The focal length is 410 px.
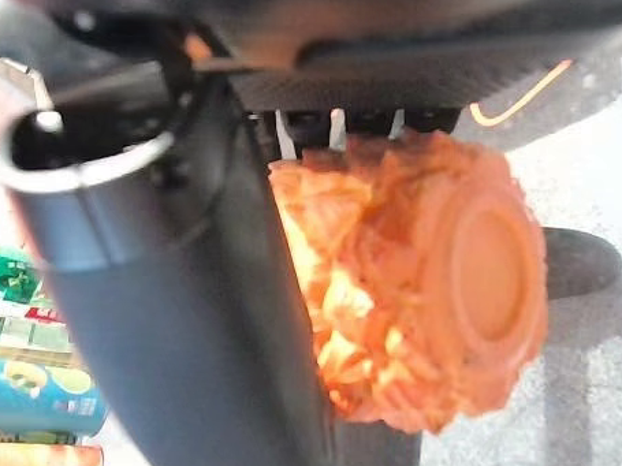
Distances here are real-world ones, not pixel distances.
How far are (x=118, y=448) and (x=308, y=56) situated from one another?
16.93 inches

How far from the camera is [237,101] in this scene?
0.06 m

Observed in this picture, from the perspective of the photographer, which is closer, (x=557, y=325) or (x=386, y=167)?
(x=386, y=167)

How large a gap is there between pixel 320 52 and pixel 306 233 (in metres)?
0.05

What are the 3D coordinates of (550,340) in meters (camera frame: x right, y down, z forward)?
(0.088, 0.040, 0.149)

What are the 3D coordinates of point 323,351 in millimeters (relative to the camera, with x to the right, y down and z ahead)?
(3, 26, 92)

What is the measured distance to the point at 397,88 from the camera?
69mm

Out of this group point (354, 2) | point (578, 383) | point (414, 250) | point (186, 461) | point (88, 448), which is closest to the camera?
point (354, 2)

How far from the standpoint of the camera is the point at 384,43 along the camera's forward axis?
0.159 feet

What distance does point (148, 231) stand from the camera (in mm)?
47

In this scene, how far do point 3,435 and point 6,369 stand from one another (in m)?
0.06

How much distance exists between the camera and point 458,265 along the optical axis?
0.09 metres

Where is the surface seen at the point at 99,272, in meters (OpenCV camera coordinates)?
(-0.024, 0.004, 0.048)

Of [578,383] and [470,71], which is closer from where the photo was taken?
[470,71]

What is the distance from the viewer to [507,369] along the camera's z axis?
0.309 feet

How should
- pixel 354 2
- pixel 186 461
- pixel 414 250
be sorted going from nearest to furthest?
pixel 354 2 < pixel 186 461 < pixel 414 250

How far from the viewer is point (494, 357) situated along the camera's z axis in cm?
9.3

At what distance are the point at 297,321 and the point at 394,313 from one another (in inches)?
1.07

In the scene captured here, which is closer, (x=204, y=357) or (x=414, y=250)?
(x=204, y=357)

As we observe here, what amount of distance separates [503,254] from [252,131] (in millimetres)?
70

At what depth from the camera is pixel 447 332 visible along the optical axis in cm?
8.7

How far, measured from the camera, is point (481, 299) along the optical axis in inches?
3.66

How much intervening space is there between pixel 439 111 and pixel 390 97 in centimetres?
3.1
